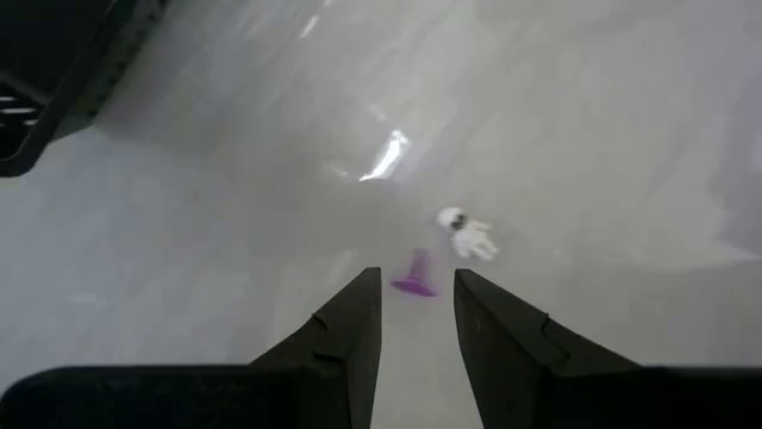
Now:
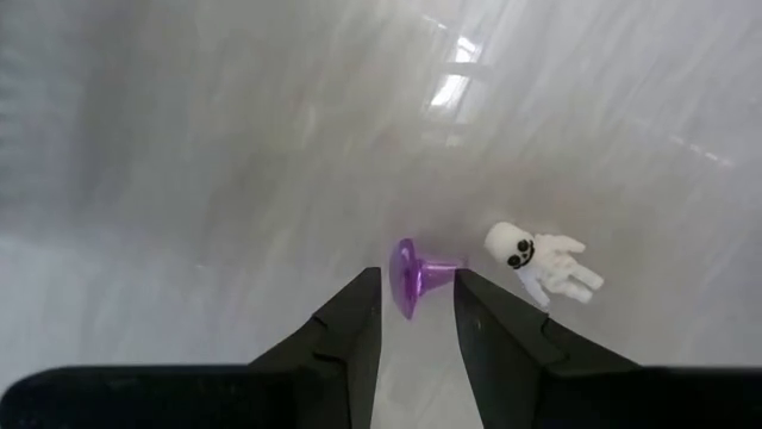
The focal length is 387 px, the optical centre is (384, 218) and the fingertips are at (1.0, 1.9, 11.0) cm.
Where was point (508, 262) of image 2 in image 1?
[451, 225]
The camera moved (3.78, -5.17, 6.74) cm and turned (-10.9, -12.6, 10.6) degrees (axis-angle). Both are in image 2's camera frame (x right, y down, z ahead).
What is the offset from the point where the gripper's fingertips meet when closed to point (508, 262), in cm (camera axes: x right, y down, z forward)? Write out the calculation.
Same point in image 1: (451, 225)
Lens distortion: small
Without the rotation = (451, 225) rotated by (10.9, 12.6, -10.6) degrees = (539, 127)
Parallax in y = 127 - 262 = -135 px
Pixels from centre = 127 - 218 = -91 px
Depth = (focal length * move down - pixels from centre * move ahead) / parallax = (387 * (-5.17) - (-91) * 6.74) / (-135) = (-2000.79 - (-613.34)) / (-135) = -1387.45 / (-135) = 10.3 cm
Right of the camera = (x - centre x) * depth / focal length = (508 - 384) * 10.3 / 387 = 3.3 cm
Down from the camera = (y - centre y) * depth / focal length = (262 - 218) * 10.3 / 387 = 1.2 cm
Offset = (right, down, depth) - fingertips = (3.3, 1.2, 10.3) - (1.0, 1.9, 11.0) = (2.3, -0.7, -0.7) cm
Between the fingers? maybe
